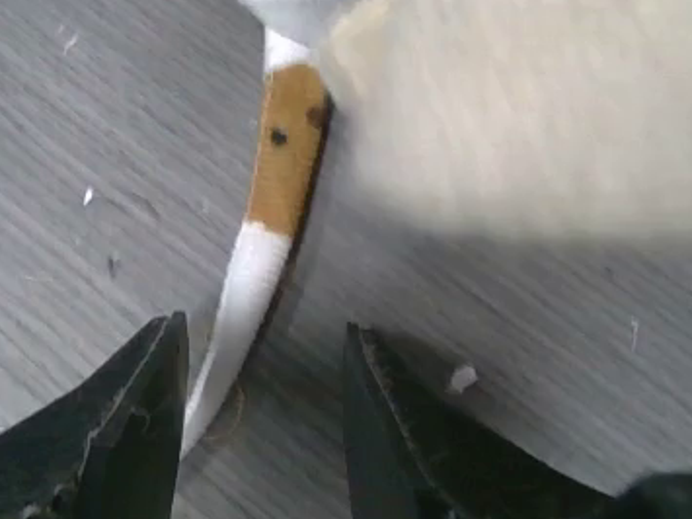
farther target (the surface at (314, 295), the surface at (28, 486))	The surface at (314, 295)
the surface at (494, 365) depth (from camera)	15.2 cm
the surface at (634, 367) farther than the surface at (476, 510) by	7.8 cm
camera range to the surface at (268, 479)	15.6 cm
sensor-to-surface at (6, 34) distance	17.2 cm
3D distance between the surface at (28, 486) and the surface at (268, 479)	8.5 cm
